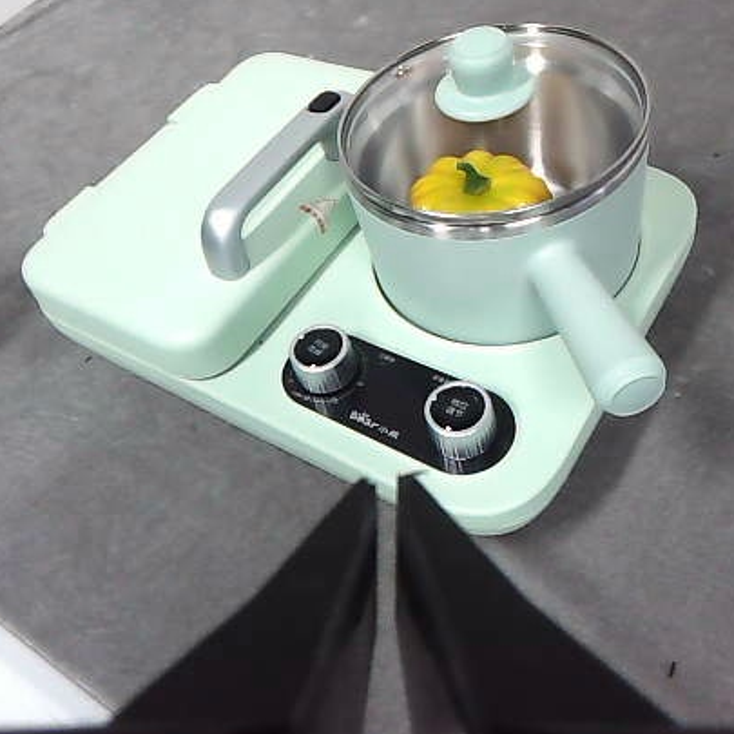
Question: Before I do anything, I need to know how wide the lid at pixel (546, 95) is. Tell me briefly.
Answer: Around 101 mm across.

Question: Depth estimate for the lid at pixel (546, 95), please. Tell me briefly.
Answer: Around 428 mm.

Question: Give me the longest visible dimension of the lid at pixel (546, 95). Answer in a sentence.
Answer: I'd guess 149 mm.

